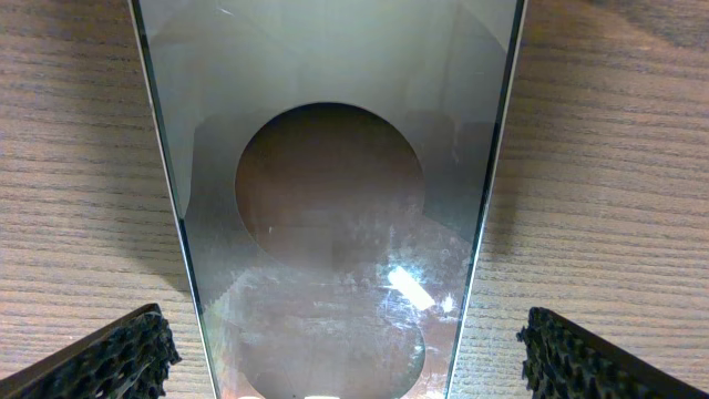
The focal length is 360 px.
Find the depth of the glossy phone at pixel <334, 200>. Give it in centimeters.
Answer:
~9.2cm.
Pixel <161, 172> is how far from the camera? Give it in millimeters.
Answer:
~92mm.
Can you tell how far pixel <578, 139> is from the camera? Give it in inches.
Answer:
~3.7in.
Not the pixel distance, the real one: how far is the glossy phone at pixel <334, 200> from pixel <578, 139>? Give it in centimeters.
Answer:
~6.6cm.
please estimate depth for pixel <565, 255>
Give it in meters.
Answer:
~0.110m.
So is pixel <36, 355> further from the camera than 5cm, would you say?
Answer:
Yes.
